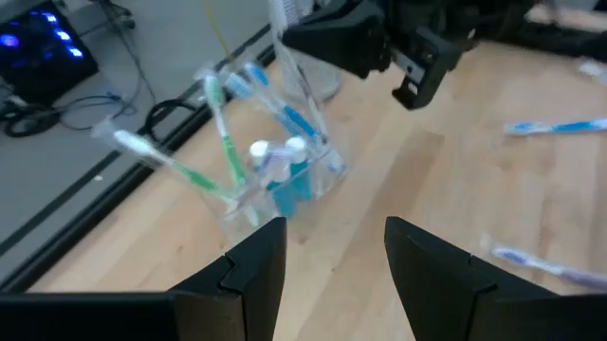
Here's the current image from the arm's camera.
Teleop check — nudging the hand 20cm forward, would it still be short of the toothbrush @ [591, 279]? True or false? false
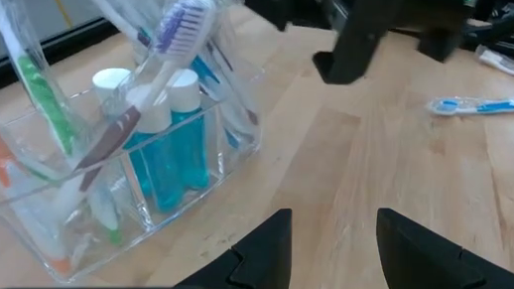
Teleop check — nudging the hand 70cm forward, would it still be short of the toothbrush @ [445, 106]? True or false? false
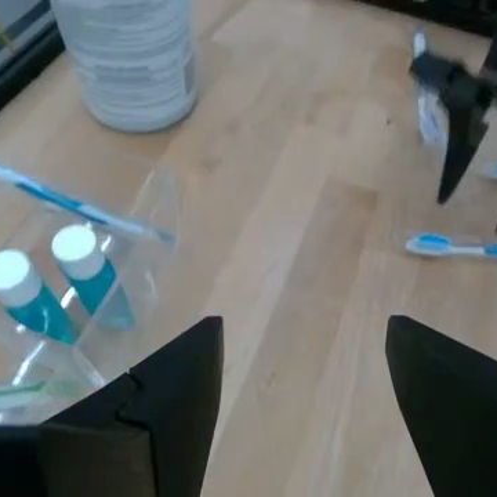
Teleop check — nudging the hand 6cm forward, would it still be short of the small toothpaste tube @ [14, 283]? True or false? true
